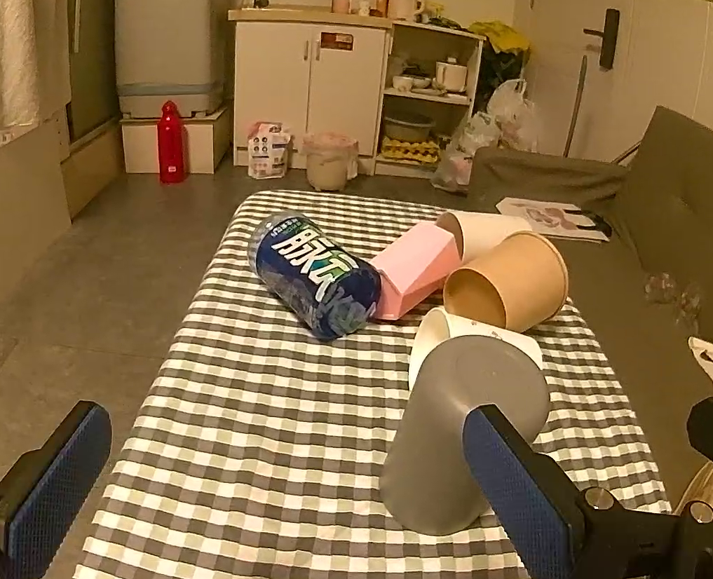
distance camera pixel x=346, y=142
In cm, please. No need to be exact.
182 centimeters
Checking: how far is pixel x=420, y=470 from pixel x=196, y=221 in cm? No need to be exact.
155 centimeters
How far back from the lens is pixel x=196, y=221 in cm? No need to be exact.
156 centimeters
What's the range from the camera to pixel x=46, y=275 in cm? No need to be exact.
114 centimeters
